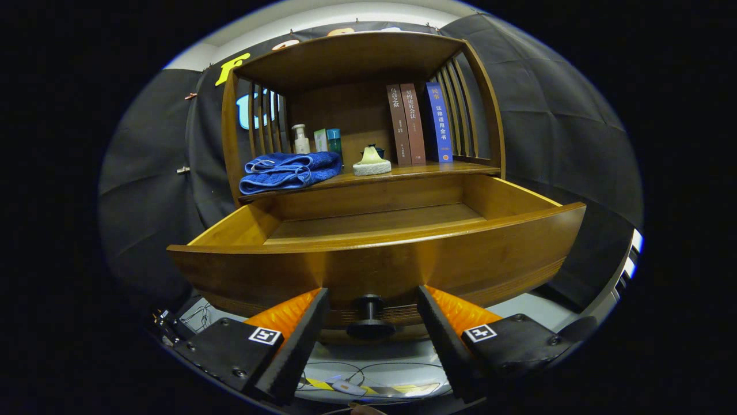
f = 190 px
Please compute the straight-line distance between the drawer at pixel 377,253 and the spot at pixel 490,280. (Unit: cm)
11 cm

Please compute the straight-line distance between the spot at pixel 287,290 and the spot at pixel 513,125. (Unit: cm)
106 cm

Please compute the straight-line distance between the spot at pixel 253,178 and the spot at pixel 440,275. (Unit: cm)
36 cm

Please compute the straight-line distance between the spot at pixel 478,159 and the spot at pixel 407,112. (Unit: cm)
23 cm

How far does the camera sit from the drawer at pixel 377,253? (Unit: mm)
123 mm

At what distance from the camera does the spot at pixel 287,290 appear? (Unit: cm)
14 cm

